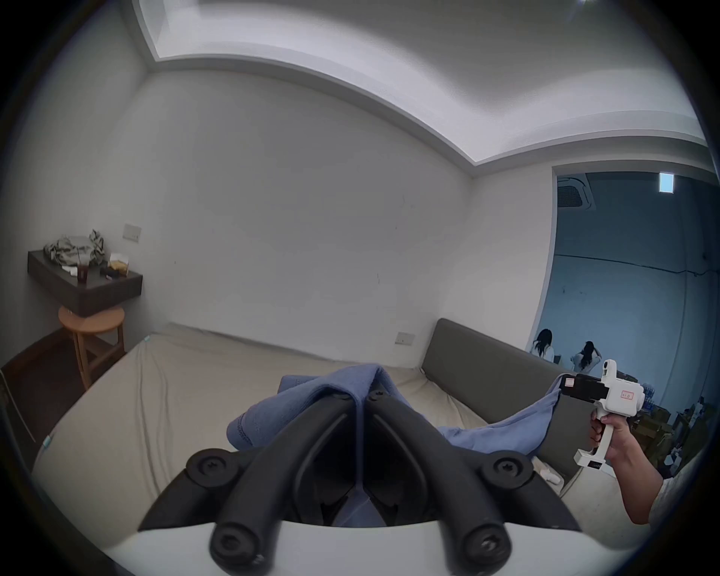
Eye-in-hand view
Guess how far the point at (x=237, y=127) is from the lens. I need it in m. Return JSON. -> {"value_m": 0.981}
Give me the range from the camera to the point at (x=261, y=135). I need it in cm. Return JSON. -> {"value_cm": 105.8}
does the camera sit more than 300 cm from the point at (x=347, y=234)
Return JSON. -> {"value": false}
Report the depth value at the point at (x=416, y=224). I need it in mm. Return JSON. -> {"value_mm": 1545}
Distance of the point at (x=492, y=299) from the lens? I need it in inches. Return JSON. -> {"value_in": 52.4}
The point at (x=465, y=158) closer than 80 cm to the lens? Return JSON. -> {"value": false}
